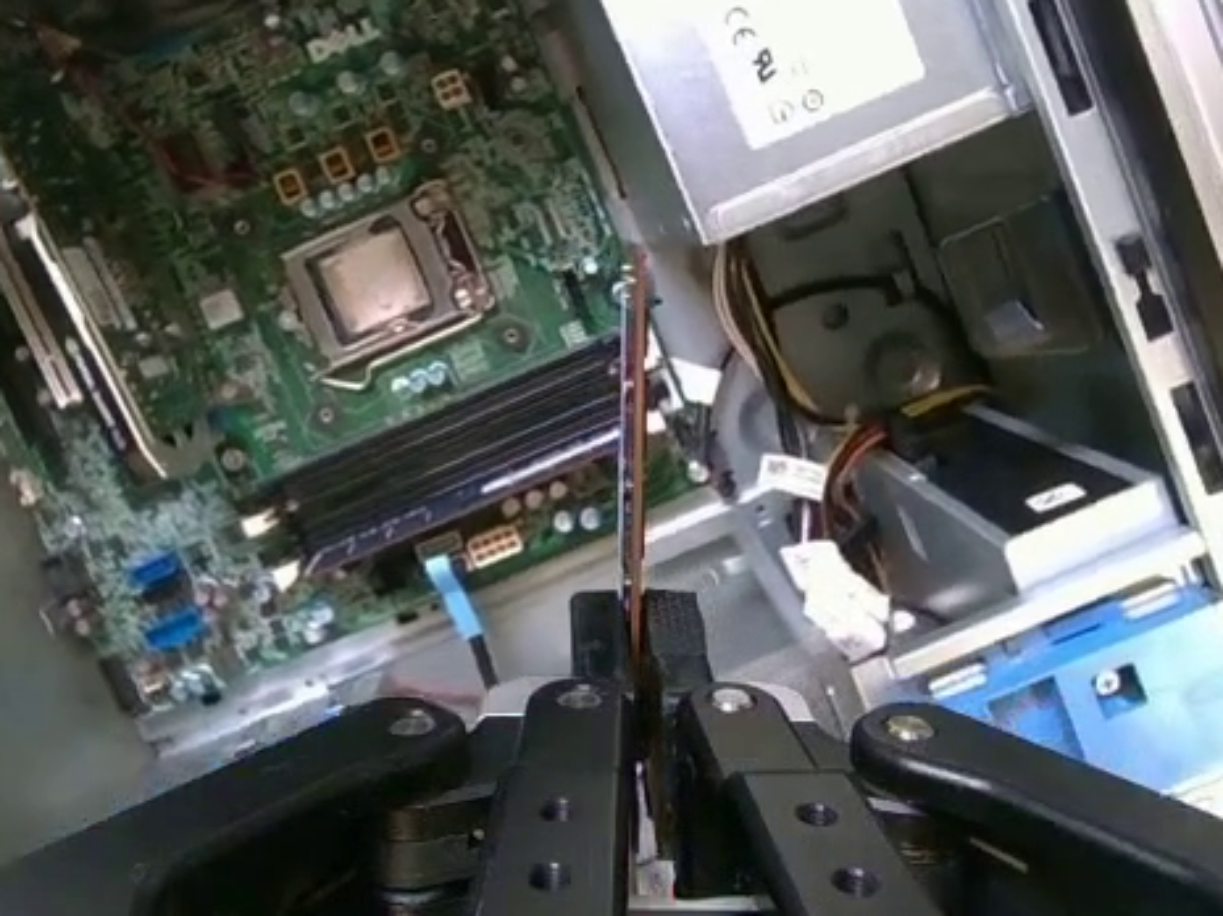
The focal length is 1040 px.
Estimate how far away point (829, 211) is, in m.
0.388
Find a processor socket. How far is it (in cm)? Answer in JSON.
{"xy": [387, 282], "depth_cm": 37.7}
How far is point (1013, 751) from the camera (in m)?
0.105
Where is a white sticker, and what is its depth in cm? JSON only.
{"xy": [1050, 501], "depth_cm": 25.6}
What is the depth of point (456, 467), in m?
0.383
